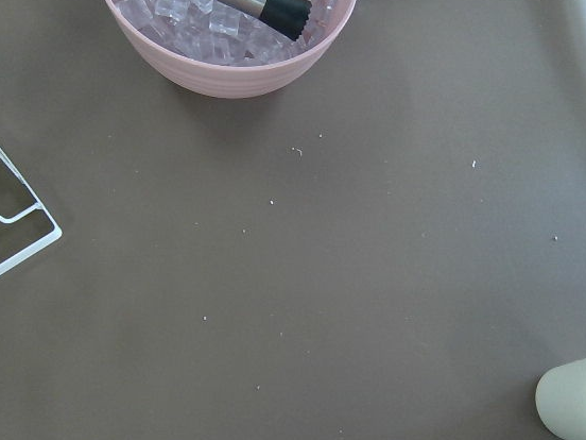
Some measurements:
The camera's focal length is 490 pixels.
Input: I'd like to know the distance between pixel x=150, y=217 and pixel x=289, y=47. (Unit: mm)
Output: 181 mm
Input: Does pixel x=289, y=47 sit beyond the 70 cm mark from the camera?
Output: no
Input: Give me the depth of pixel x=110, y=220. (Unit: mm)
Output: 389 mm
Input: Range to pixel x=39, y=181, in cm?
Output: 39 cm
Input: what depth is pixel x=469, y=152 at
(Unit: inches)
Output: 18 in
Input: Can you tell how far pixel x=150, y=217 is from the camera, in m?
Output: 0.40 m
